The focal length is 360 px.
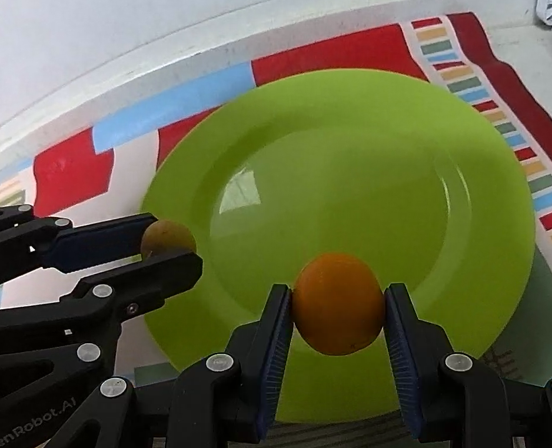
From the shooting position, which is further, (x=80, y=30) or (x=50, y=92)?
(x=50, y=92)

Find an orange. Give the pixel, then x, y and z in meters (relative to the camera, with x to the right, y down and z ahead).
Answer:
[338,303], at (0.018, 0.024, 0.107)

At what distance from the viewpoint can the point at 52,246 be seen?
13.5 centimetres

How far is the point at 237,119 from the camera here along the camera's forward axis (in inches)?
9.37

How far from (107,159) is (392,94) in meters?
0.233

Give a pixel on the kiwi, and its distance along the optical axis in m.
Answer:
[165, 237], 0.152 m

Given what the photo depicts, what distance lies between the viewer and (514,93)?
206 mm

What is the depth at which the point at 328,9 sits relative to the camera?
248 millimetres

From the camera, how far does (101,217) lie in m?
0.252

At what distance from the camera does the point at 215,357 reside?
0.084 metres

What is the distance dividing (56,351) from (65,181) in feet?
0.825

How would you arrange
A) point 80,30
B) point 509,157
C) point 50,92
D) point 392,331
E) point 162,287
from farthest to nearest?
point 50,92, point 80,30, point 509,157, point 162,287, point 392,331

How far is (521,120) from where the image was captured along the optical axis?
0.194m

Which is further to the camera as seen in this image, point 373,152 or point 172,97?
point 172,97

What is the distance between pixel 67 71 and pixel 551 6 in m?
0.448

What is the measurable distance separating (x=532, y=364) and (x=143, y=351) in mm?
196

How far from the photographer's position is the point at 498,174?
15.9cm

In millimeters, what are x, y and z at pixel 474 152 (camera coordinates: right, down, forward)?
(107, -38, 173)

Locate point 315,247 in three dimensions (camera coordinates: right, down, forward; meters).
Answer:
(0.020, 0.012, 0.185)
